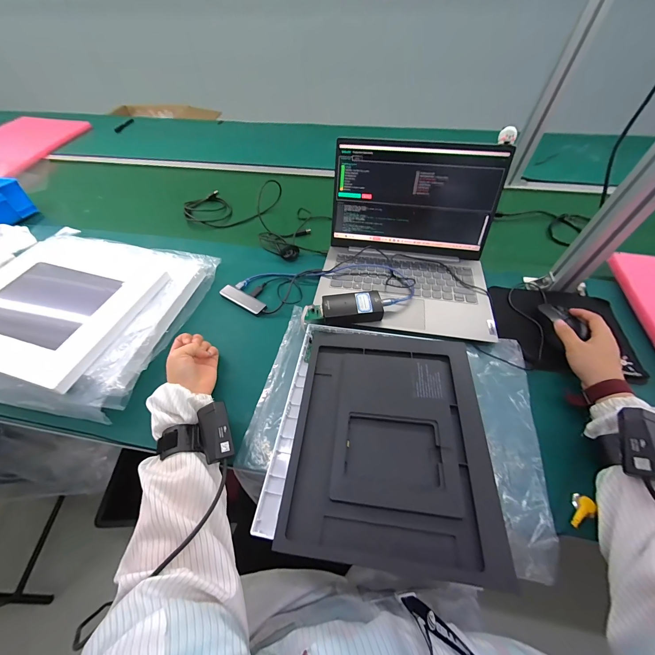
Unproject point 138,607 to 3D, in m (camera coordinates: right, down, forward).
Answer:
(-0.155, 0.230, 0.227)

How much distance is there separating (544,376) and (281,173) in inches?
35.81

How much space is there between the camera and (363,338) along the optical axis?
1.536 feet

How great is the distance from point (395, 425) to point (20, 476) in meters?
1.080

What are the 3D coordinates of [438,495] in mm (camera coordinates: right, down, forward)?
(130, 197, 323)

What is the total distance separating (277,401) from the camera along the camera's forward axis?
426 millimetres

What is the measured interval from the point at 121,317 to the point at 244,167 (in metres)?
0.745

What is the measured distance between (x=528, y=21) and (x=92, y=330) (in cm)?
120.3

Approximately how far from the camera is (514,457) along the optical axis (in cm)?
36.8

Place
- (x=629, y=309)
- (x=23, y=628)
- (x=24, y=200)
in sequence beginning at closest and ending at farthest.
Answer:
1. (x=629, y=309)
2. (x=24, y=200)
3. (x=23, y=628)

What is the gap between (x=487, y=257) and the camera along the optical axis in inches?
24.59

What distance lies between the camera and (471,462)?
33.8 cm

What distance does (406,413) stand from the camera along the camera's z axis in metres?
0.386

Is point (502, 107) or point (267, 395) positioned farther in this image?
point (502, 107)

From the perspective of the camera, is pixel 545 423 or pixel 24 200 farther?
pixel 24 200

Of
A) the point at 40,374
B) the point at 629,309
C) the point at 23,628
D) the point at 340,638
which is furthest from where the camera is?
the point at 23,628

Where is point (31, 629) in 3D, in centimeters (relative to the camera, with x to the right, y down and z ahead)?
(-98.1, 100.3, 91.7)

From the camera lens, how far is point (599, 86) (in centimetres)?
56.6

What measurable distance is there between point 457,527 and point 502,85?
1105 millimetres

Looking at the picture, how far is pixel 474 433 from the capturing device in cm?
35.8

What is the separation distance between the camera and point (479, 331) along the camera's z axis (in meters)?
0.479

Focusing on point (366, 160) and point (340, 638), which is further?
point (366, 160)

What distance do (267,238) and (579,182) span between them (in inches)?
29.70
